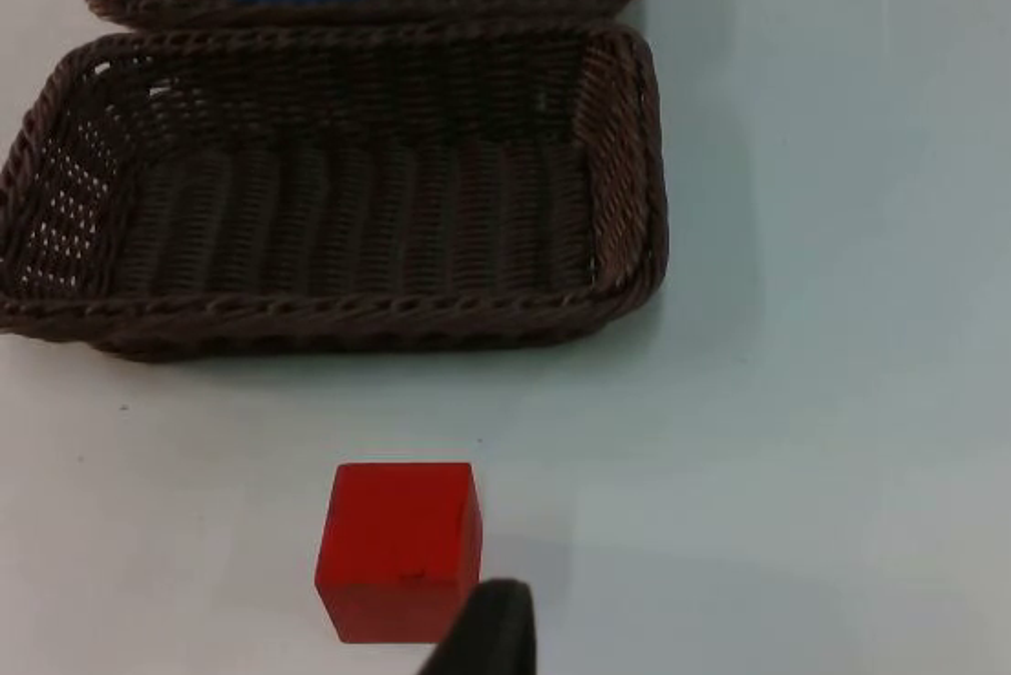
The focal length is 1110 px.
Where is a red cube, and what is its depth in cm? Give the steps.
Position in the image: (404, 529)
Edge pixels: (398, 465), (398, 642)
Apparent span = 642 - 465 = 177 px
Real span ~ 6.5 cm
Depth = focal length * real span / apparent span = 1110 * 6.5 / 177 = 40.8 cm
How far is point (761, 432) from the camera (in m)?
0.463
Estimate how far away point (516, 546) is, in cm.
43.4
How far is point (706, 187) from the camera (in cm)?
56.0
